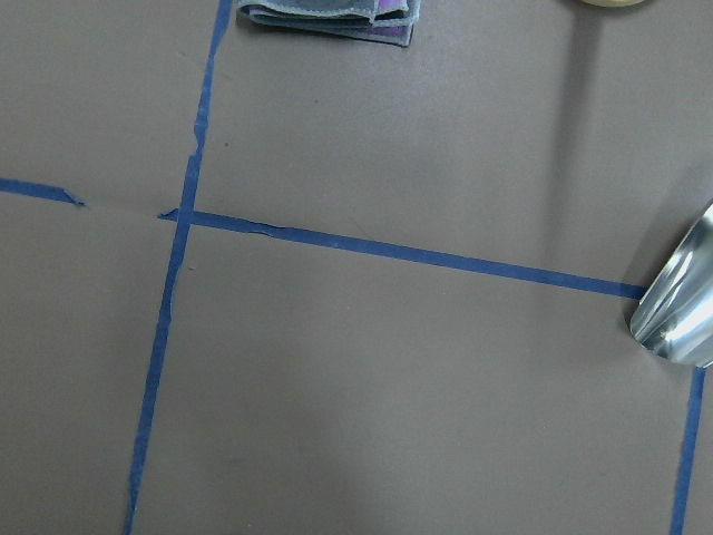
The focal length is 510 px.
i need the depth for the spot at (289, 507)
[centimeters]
37.8cm
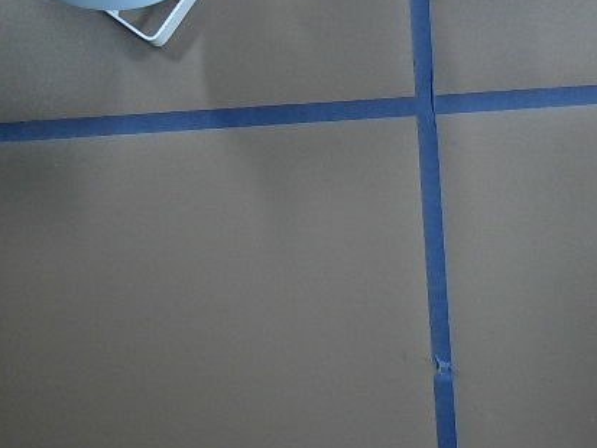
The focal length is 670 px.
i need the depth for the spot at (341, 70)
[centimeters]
33.7cm
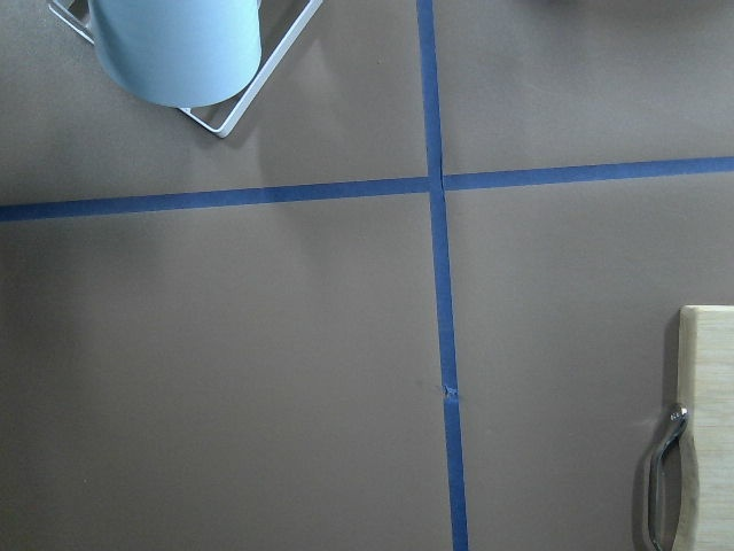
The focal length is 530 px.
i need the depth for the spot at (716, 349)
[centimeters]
32.5cm
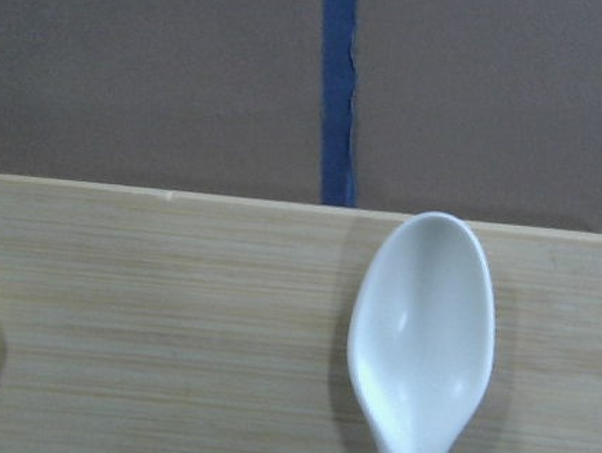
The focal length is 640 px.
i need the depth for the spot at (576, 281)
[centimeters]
15.5cm
